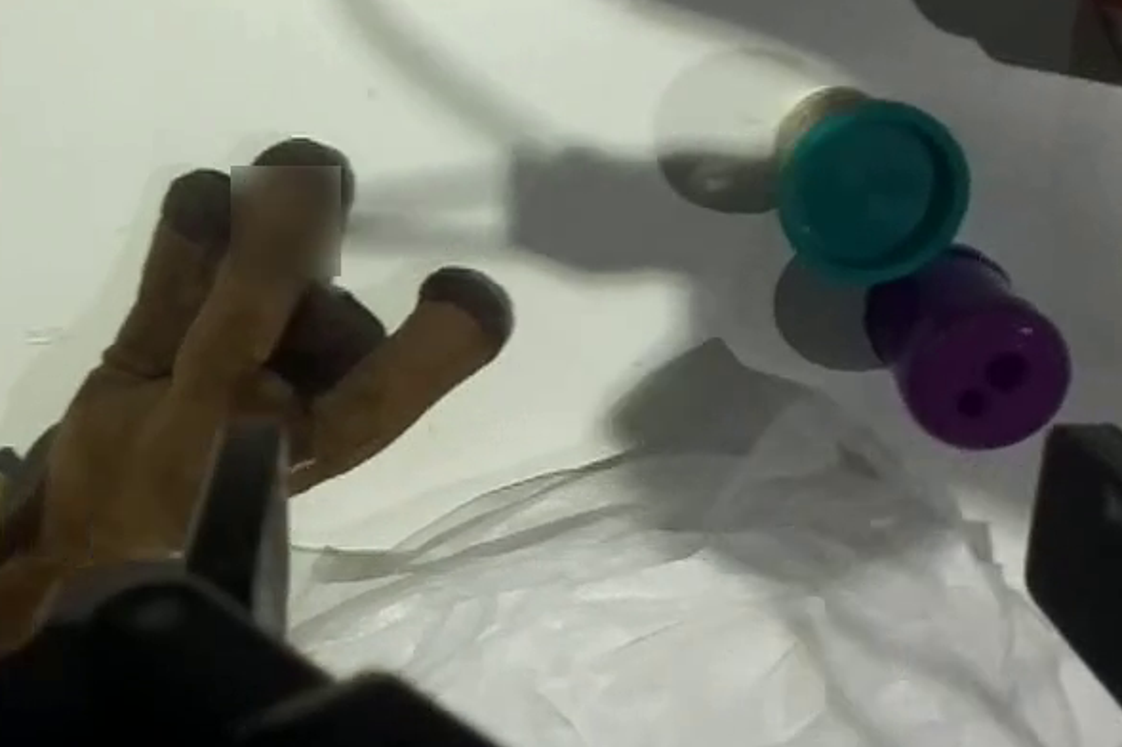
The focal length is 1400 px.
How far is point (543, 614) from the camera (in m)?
0.491
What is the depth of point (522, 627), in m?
0.492
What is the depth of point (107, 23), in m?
0.447
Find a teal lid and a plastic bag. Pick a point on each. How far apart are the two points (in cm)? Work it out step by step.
Teal lid: at (877, 176), depth ~ 38.5 cm
Plastic bag: at (681, 614), depth ~ 48.4 cm
Gap across the image ~ 14.9 cm
Depth gap = 48.4 - 38.5 = 9.9 cm
Total distance = sqrt(gap across the image**2 + depth gap**2) = sqrt(14.9**2 + 9.9**2) = 17.9 cm
